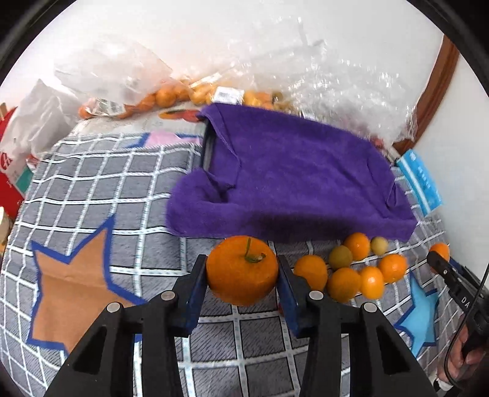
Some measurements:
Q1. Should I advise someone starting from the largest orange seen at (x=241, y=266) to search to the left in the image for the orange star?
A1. Yes

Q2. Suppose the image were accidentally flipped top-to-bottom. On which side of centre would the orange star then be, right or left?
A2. Left

